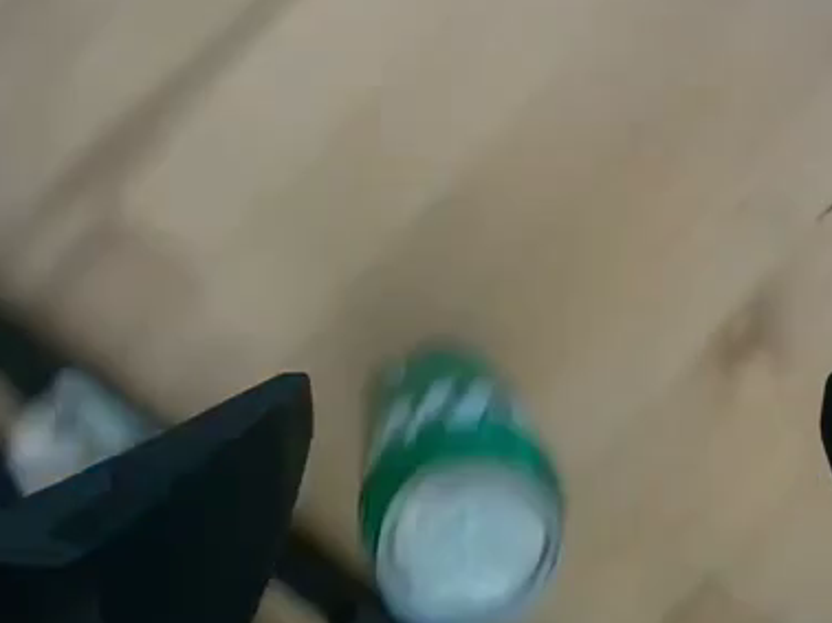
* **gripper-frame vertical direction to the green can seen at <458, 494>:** down
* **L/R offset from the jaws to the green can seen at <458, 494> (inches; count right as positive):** -0.8
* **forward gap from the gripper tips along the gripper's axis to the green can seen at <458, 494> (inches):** 2.7
